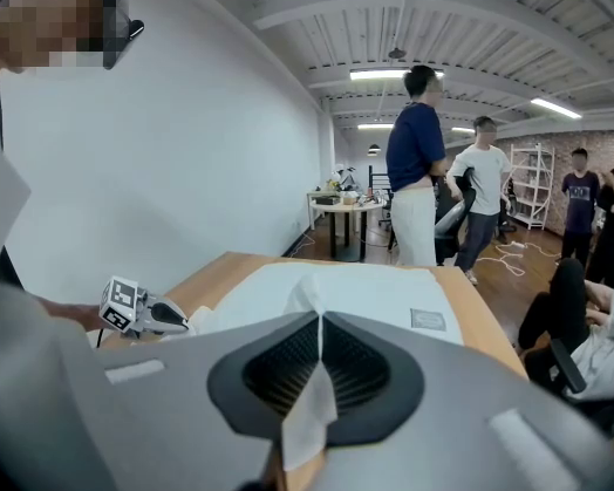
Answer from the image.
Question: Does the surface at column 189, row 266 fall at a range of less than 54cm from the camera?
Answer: no

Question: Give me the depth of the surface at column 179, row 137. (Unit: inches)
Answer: 34.8in

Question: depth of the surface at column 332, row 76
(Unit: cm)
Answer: 224.2cm

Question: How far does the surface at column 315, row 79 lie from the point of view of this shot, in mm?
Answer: 2329mm

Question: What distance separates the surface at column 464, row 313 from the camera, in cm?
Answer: 41.9cm

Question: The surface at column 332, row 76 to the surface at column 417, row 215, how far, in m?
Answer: 3.096m

